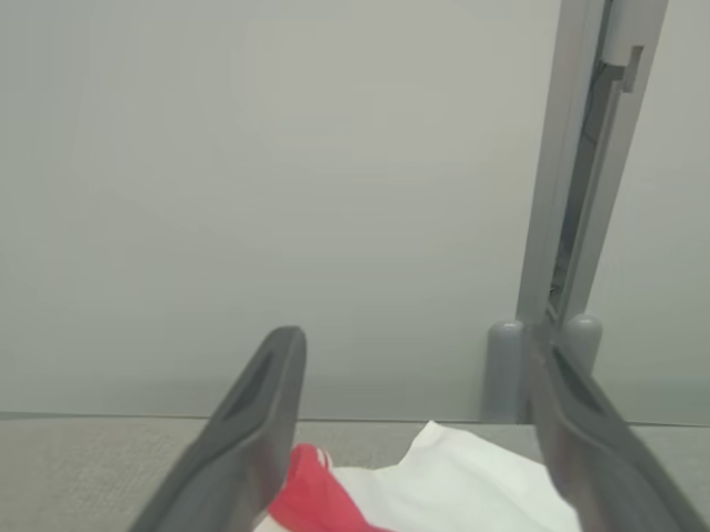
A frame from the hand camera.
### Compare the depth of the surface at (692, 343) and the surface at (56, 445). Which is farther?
the surface at (692, 343)

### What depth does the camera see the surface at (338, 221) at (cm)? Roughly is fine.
47 centimetres

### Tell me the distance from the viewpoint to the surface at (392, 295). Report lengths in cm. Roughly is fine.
51 centimetres

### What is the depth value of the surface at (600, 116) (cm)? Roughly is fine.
39 centimetres

